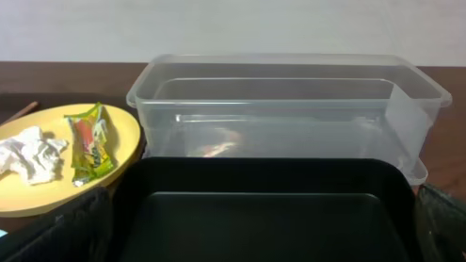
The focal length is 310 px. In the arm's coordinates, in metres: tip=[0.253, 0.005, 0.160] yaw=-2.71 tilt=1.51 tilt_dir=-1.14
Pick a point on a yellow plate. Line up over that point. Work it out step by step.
Yellow plate: pixel (13, 198)
Where the gripper would land: below the picture
Gap right in the picture ≈ -0.244 m
Gap up in the picture ≈ 0.152 m
Picture right, in the arm's axes = (cos(yaw), sin(yaw)) = (cos(-2.71), sin(-2.71)) = (-0.908, -0.418)
Picture up, in the arm's axes = (-sin(yaw), cos(yaw)) = (0.418, -0.908)
Move = gap right × picture right + gap up × picture up = -0.244 × (-0.908, -0.418) + 0.152 × (0.418, -0.908) = (0.285, -0.036) m
Target = tip + move = (0.253, 0.005) + (0.285, -0.036) = (0.538, -0.031) m
Distance to move = √(0.285² + (-0.036)²) = 0.287 m
Lined up already (within 0.02 m)? 0.287 ≥ 0.02, so no
